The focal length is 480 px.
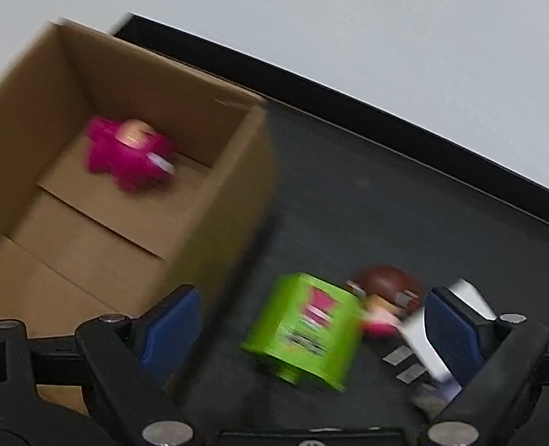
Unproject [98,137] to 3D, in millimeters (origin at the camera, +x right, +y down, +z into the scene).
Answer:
(-120, -56, 309)

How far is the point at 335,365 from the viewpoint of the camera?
0.252 meters

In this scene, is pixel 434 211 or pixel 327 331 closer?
pixel 327 331

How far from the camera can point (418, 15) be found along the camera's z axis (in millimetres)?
408

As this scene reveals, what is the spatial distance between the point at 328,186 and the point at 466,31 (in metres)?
0.218

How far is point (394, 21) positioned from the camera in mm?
405

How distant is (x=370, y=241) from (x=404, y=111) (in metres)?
0.117

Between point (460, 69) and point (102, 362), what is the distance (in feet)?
1.280

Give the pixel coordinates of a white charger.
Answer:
(418,340)

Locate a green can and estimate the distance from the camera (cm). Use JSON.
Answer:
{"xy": [308, 333], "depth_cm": 24.9}

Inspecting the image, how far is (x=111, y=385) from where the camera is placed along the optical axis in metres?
0.072

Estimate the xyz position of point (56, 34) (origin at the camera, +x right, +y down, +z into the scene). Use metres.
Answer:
(-0.139, -0.115, 0.267)

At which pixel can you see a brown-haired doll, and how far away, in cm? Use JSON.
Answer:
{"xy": [389, 291], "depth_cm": 27.6}

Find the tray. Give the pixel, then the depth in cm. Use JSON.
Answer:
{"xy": [460, 196], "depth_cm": 32.6}

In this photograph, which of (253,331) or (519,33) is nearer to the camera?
(253,331)

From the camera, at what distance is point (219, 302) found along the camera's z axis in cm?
30.2

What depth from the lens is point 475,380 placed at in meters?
0.071

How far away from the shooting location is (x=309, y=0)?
0.416 m

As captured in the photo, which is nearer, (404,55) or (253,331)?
(253,331)

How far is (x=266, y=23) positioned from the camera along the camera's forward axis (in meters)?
0.403

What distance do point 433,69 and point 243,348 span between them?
0.901 feet

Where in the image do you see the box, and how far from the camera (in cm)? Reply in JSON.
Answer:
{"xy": [226, 205], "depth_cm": 23.7}
